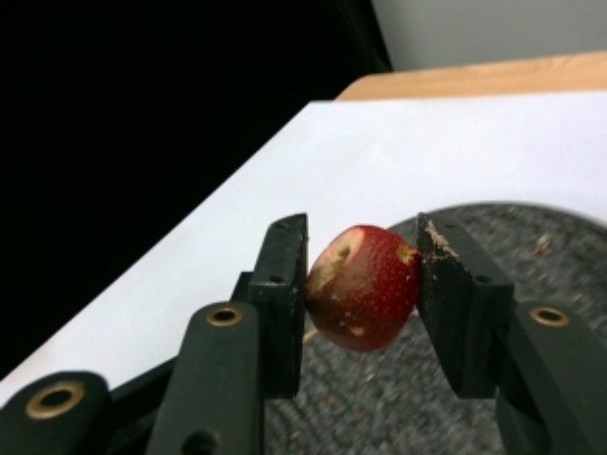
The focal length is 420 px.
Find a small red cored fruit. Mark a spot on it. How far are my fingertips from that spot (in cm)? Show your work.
Where the fingertips would meet: pixel (365, 247), depth ≈ 11.2 cm
Small red cored fruit: pixel (363, 286), depth ≈ 8.7 cm
Forward = object depth - fingertip depth = 8.7 - 11.2 = -2.5 cm
Right of the fingertips ≈ -0.2 cm
Down from the fingertips ≈ 0.7 cm
Straight-line distance = √(forward² + right² + down²) = √((-2.5)² + (-0.2)² + 0.7²) = 2.6 cm
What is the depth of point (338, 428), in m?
0.212
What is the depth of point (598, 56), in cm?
38.2
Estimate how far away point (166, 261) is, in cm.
46.4
